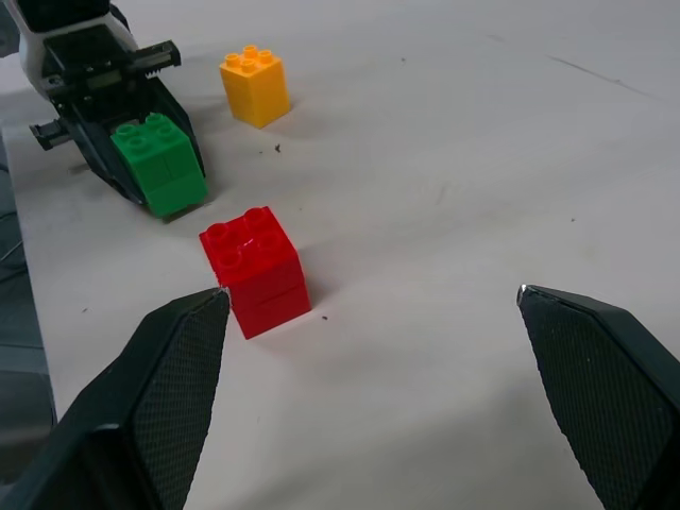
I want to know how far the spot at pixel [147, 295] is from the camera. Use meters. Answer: roughly 0.188 meters
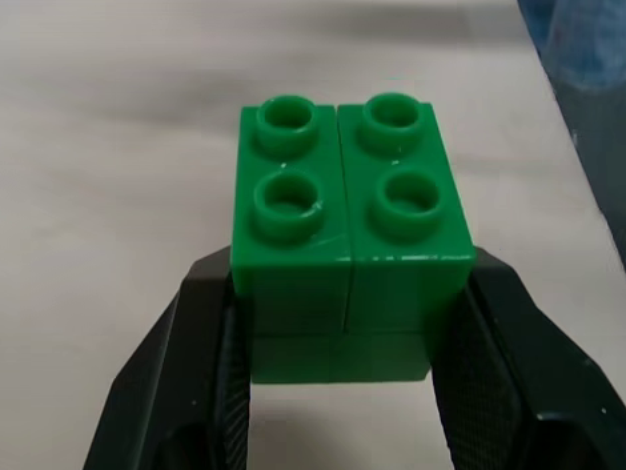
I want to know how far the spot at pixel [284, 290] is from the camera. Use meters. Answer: roughly 0.075 meters
